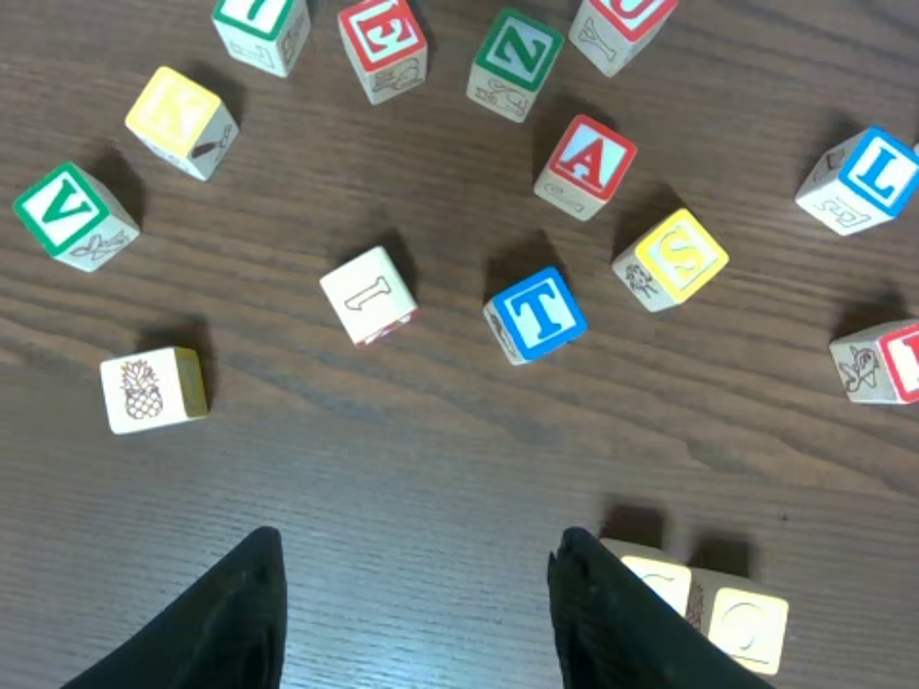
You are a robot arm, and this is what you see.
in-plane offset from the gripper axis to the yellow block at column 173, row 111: Left by 0.099 m, then up by 0.046 m
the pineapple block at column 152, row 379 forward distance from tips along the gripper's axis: 0.145 m
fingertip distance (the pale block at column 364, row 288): 0.168 m
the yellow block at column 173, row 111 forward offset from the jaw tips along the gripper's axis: 0.202 m
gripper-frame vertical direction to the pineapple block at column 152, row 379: Down
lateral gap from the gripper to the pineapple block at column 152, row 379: Left by 0.104 m
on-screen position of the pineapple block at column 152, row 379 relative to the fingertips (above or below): Above
